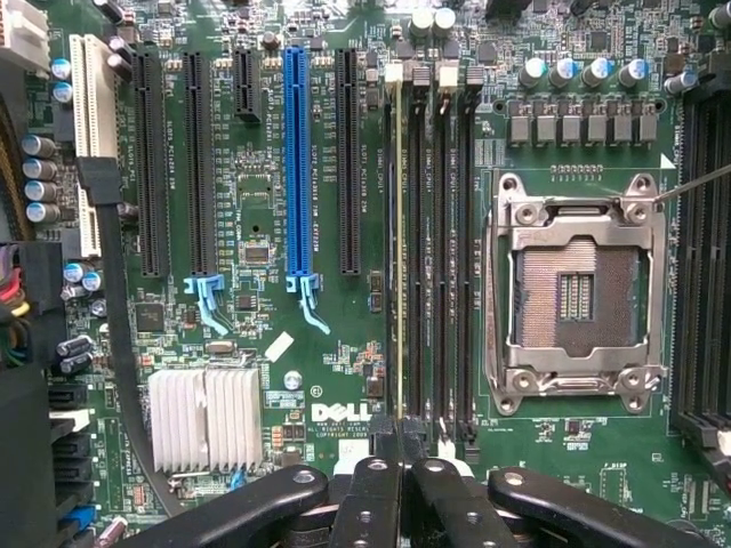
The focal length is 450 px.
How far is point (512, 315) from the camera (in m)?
0.190
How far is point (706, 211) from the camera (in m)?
0.189
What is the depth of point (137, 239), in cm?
19.2
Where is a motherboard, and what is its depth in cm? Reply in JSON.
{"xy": [486, 313], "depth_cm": 19.1}
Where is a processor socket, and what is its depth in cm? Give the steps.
Pixel: (575, 330)
Edge pixels: (574, 198), (574, 395)
Apparent size = 395 - 198 = 197 px
Actual size ≈ 8.4 cm
Depth = focal length × actual size / apparent size = 450 × 8.4 / 197 = 19.2 cm
